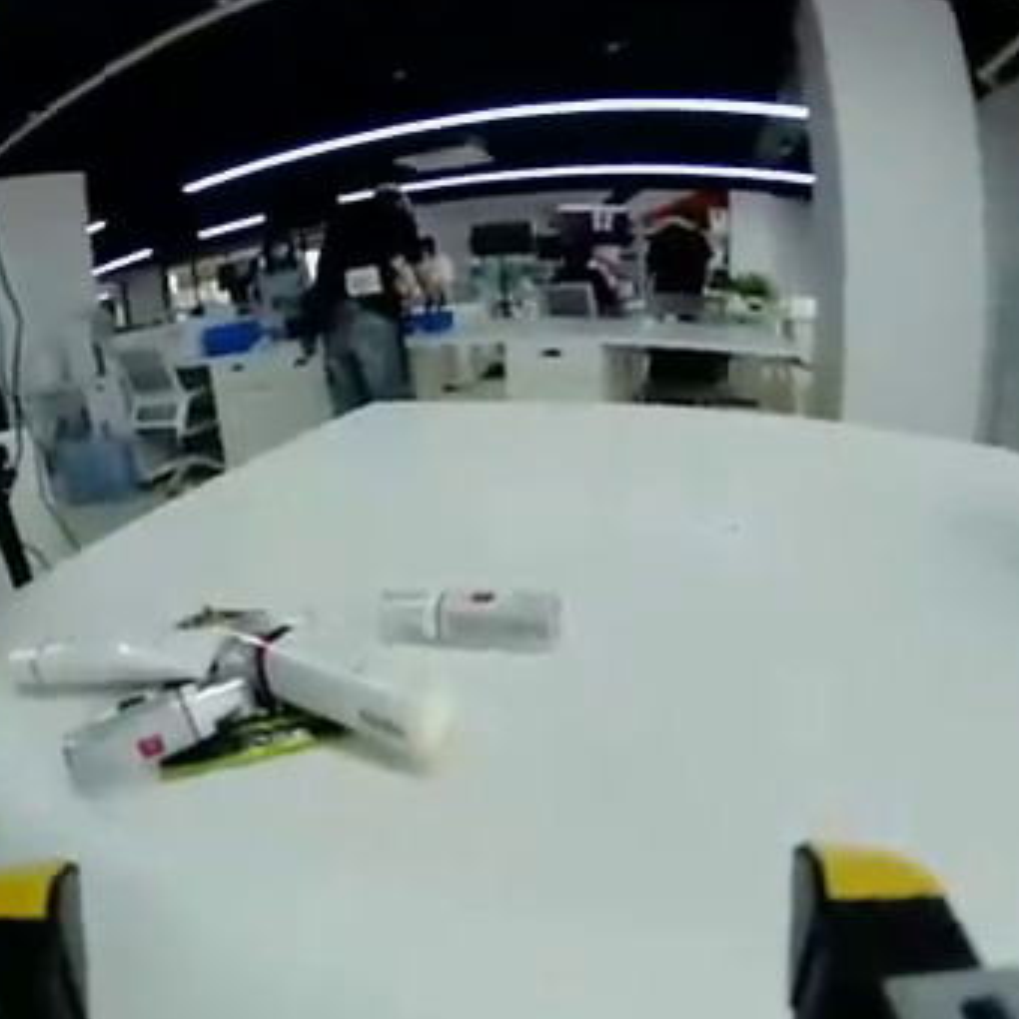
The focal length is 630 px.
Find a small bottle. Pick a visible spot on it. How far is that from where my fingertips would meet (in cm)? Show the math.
Where the fingertips would meet: pixel (487, 840), depth: about 12.8 cm
Small bottle: pixel (490, 618), depth: about 41.7 cm
Forward = object depth - fingertip depth = 41.7 - 12.8 = 28.9 cm
Right of the fingertips: about 2.5 cm
Down from the fingertips: about -3.2 cm
Straight-line distance = sqrt(forward^2 + right^2 + down^2) = sqrt(28.9^2 + 2.5^2 + (-3.2)^2) = 29.2 cm
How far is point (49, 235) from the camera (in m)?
3.466
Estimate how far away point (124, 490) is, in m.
3.312
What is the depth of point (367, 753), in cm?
33.9
